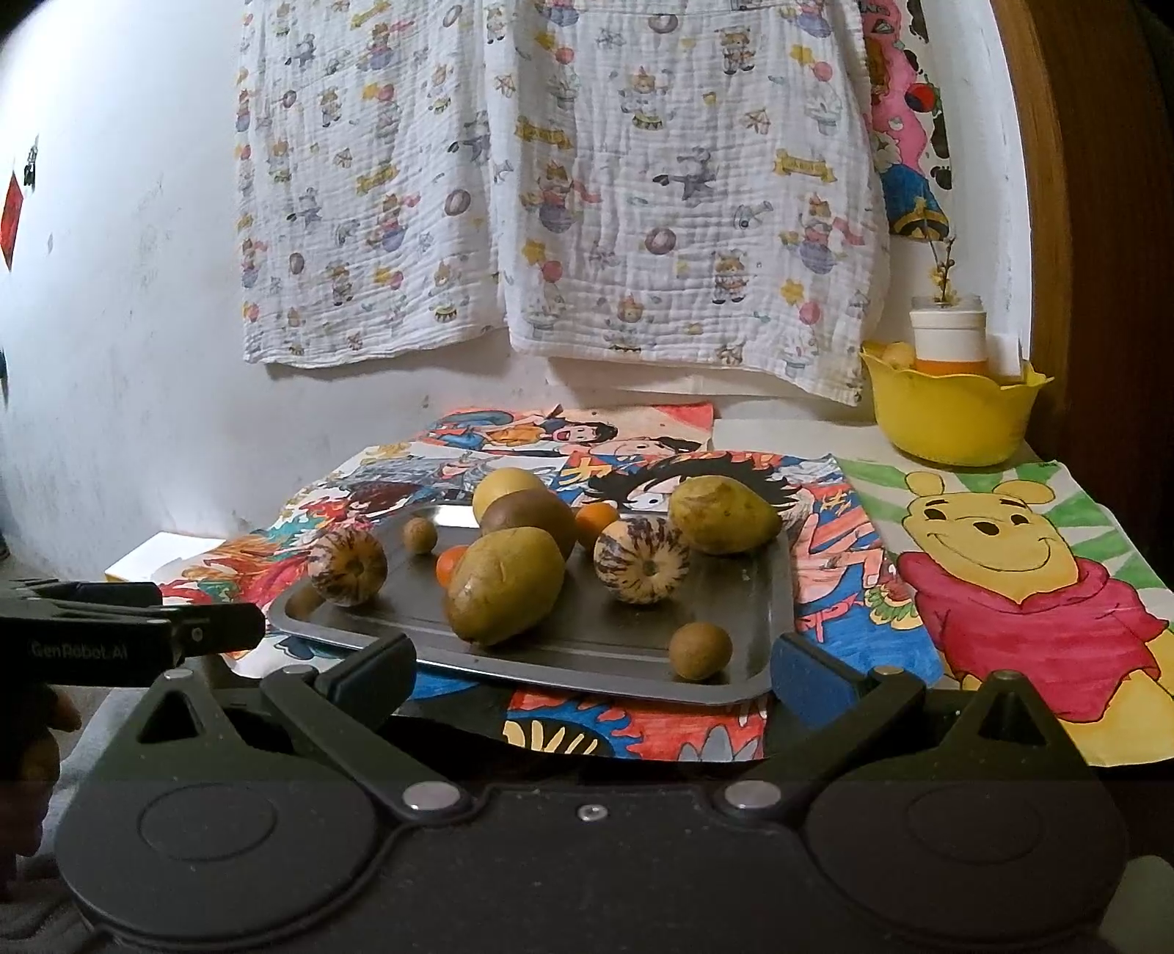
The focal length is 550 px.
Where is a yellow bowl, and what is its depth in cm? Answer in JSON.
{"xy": [955, 419], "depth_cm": 42.1}
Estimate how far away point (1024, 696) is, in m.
0.067
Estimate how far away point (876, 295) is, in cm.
52.9
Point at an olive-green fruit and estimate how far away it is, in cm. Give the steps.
Location: (719, 514)
Edge pixels: (679, 485), (757, 546)
Size in the image = √((757 - 679)² + (546 - 485)²) = 99 px
Real size ≈ 6.5 cm
Depth = focal length × real size / size in the image = 550 × 6.5 / 99 = 36.1 cm
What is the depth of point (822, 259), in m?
0.525
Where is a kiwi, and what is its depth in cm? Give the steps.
Location: (523, 508)
Edge pixels: (491, 504), (577, 530)
Size in the image = √((577 - 491)² + (530 - 504)²) = 90 px
Real size ≈ 5.7 cm
Depth = focal length × real size / size in the image = 550 × 5.7 / 90 = 34.8 cm
